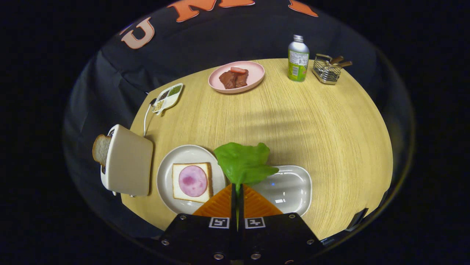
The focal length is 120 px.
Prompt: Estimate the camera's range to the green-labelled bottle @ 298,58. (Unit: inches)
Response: 9.1 inches

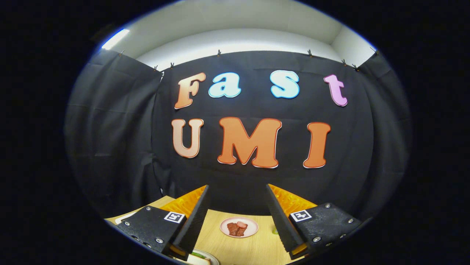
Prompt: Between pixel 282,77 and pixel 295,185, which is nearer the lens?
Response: pixel 295,185

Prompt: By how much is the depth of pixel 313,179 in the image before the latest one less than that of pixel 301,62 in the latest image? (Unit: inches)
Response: 18.6 inches

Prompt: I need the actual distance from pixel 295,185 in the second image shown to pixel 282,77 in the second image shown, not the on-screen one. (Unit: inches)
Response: 32.3 inches

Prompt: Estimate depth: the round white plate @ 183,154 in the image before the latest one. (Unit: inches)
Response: 11.5 inches

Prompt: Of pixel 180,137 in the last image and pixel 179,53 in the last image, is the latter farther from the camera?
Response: yes

